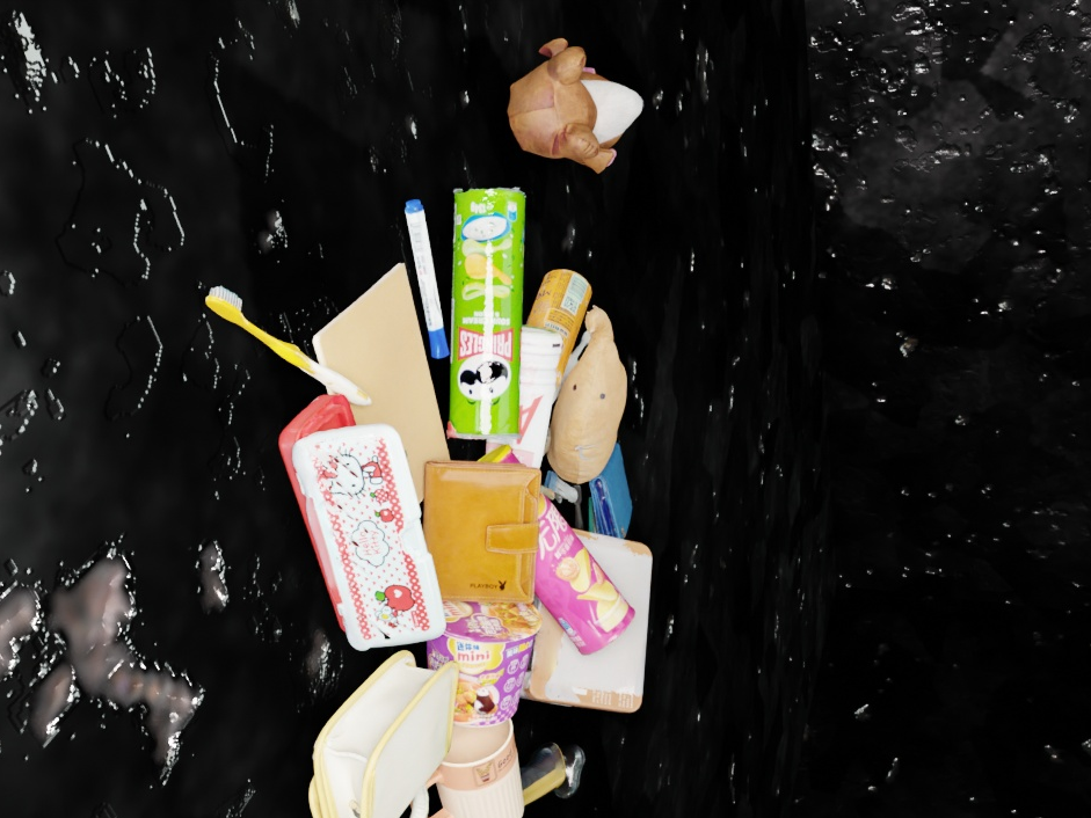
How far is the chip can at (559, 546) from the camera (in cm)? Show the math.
Edge pixels: (479, 460), (613, 641)
Real span across the line of sight ≈ 21.8 cm
Apparent span = √((613 − 479)² + (641 − 460)²) = 225 px
Focal length ≈ 1060 px
Distance = focal length × real span ÷ apparent span = 1060 × 21.8 ÷ 225 = 102.7 cm
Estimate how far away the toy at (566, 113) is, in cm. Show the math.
Edge pixels: (514, 82), (614, 160)
Real span across the line of sight ≈ 13.8 cm
Apparent span = √((614 − 514)² + (160 − 82)²) = 127 px
Distance = focal length × real span ÷ apparent span = 1060 × 13.8 ÷ 127 = 115.2 cm
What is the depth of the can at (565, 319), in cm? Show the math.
Edge pixels: (590, 283), (559, 375)
Real span across the line of sight ≈ 10.6 cm
Apparent span = √((590 − 559)² + (375 − 283)²) = 97 px
Distance = focal length × real span ÷ apparent span = 1060 × 10.6 ÷ 97 = 115.8 cm
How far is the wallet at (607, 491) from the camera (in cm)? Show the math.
Edge pixels: (617, 444), (619, 538)
Real span across the line of sight ≈ 12.3 cm
Apparent span = √((619 − 617)² + (538 − 444)²) = 94 px
Distance = focal length × real span ÷ apparent span = 1060 × 12.3 ÷ 94 = 138.7 cm
